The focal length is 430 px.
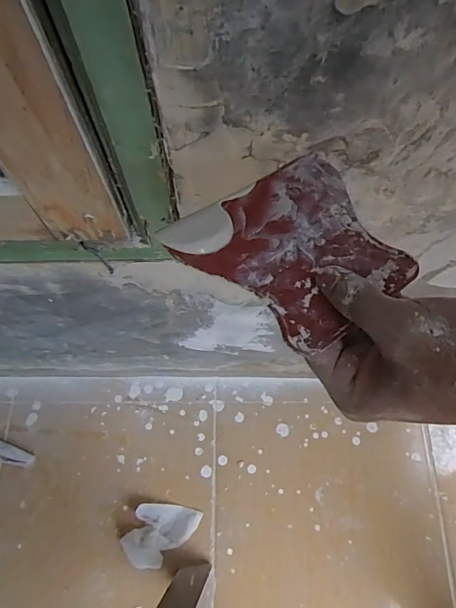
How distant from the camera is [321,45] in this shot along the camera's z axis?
22.1 cm

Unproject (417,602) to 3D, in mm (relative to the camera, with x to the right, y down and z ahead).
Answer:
(314, 495, 712)

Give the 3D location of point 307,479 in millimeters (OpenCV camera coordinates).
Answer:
(148, 326, 796)

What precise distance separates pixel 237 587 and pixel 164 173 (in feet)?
2.343

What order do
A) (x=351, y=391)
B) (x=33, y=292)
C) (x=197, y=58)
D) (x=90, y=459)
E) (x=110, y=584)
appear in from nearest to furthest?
(x=351, y=391)
(x=197, y=58)
(x=33, y=292)
(x=110, y=584)
(x=90, y=459)

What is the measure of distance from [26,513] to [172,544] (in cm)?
27.0

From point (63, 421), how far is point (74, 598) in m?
0.295

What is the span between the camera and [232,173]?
0.313 m

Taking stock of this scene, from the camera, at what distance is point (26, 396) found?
84.9 cm

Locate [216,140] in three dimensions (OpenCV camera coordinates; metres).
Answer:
(-0.008, -0.108, 0.282)

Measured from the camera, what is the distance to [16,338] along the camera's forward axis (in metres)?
0.653

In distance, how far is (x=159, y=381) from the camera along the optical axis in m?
0.861

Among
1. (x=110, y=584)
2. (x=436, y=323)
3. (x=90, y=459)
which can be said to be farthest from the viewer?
(x=90, y=459)

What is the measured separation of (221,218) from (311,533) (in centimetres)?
70.2

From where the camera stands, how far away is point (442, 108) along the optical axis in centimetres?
25.8

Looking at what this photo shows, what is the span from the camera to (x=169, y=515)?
760 mm

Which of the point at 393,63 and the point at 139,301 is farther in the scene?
the point at 139,301

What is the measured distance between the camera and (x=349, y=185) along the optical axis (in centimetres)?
32.3

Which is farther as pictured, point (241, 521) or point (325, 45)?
point (241, 521)

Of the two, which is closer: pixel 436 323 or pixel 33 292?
pixel 436 323

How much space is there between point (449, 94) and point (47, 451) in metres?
0.834

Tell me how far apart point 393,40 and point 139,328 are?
0.477 m

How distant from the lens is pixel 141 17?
21.0 centimetres
